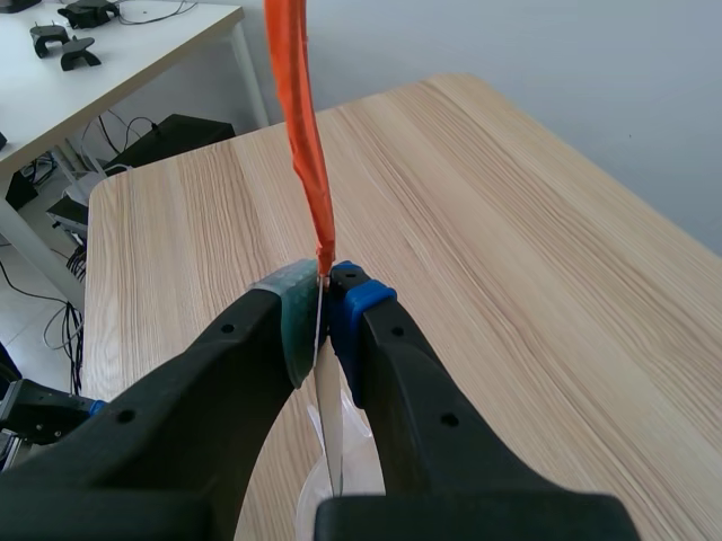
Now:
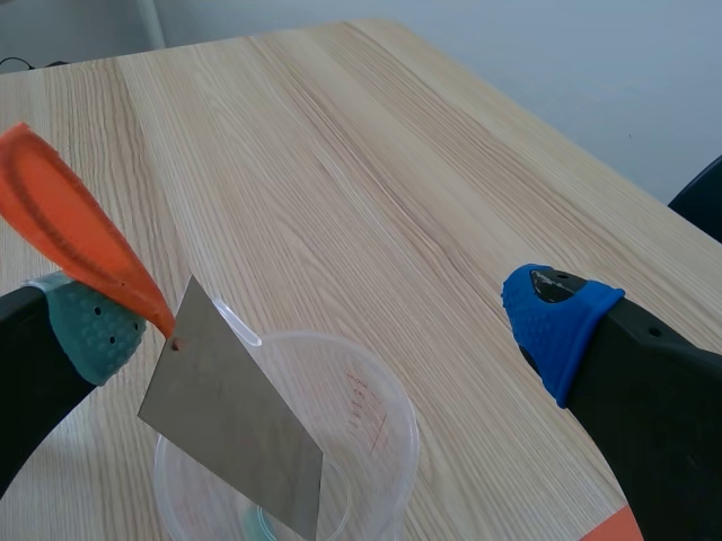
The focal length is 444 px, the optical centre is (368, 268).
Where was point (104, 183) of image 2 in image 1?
[232, 267]
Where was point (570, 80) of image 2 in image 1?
[655, 115]
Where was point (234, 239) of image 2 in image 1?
hidden
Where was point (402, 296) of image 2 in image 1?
[481, 378]
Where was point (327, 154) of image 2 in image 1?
[413, 232]
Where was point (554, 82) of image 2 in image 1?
[638, 117]
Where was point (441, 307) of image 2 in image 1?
[516, 389]
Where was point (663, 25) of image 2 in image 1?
out of view
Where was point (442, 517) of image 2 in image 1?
out of view
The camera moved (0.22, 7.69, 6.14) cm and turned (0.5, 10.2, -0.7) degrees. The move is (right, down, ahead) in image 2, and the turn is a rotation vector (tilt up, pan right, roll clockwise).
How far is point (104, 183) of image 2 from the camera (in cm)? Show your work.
Same point in image 1: (232, 267)
Lens distortion: small
With the camera's turn undone = (232, 267) rotated by (-0.5, -10.2, 0.7) degrees = (140, 269)
Parallax in y = 269 - 183 = 86 px
Pixels from centre = 269 - 268 = 1 px
Depth = (focal length * move down - pixels from centre * move ahead) / parallax = (444 * 7.69 - 1 * 6.14) / 86 = (3414.36 - 6.14) / 86 = 3408.22 / 86 = 39.6 cm
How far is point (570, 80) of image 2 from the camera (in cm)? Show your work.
Same point in image 1: (655, 115)
Lens distortion: small
With the camera's turn undone = (655, 115) rotated by (-0.5, -10.2, 0.7) degrees = (555, 136)
Parallax in y = 136 - 80 = 56 px
Pixels from centre = 136 - 268 = -132 px
Depth = (focal length * move down - pixels from centre * move ahead) / parallax = (444 * 7.69 - (-132) * 6.14) / 56 = (3414.36 - (-810.48)) / 56 = 4224.84 / 56 = 75.4 cm
